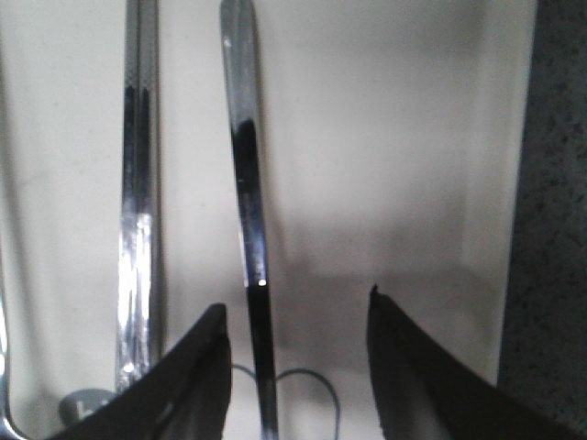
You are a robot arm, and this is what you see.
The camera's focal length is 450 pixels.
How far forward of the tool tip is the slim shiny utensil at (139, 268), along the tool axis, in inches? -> 0.9
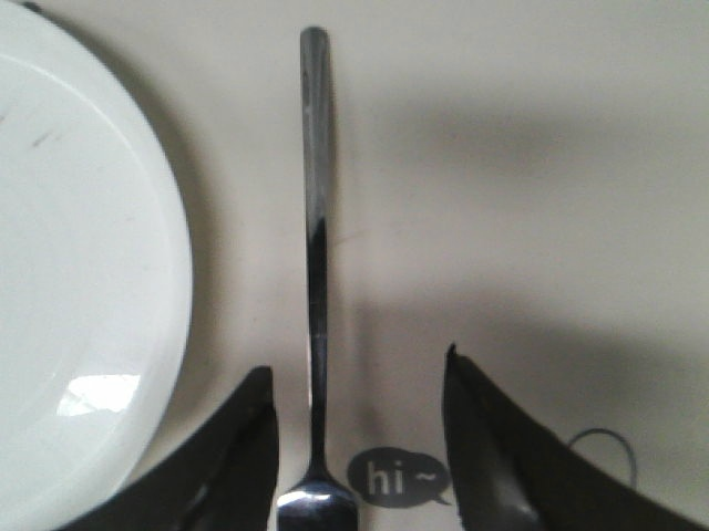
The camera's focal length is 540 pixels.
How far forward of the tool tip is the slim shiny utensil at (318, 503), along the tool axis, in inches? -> 1.0
